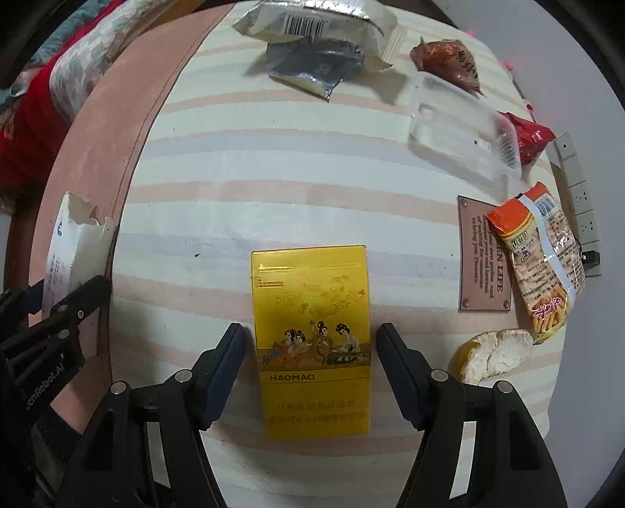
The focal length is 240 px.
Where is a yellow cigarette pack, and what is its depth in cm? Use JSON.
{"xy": [311, 295], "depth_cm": 12.0}
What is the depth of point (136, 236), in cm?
13.1
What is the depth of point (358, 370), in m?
0.114
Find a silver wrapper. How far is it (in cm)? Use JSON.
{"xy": [315, 66], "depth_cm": 13.7}
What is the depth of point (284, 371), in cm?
11.5
